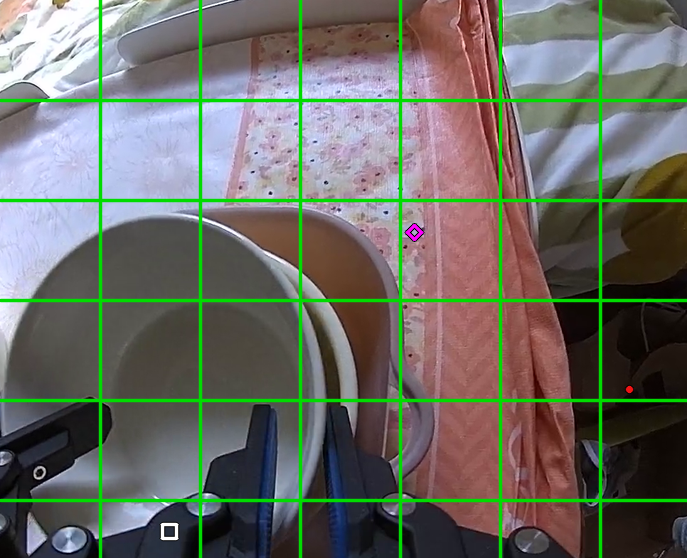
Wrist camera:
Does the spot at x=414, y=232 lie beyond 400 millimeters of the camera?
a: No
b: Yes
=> a
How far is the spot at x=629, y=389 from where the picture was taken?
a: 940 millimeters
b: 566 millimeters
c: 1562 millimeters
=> b
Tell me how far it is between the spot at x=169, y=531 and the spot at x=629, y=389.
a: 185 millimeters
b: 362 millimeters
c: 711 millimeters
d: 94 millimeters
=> c
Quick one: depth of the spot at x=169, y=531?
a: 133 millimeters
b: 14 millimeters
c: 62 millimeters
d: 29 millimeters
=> c
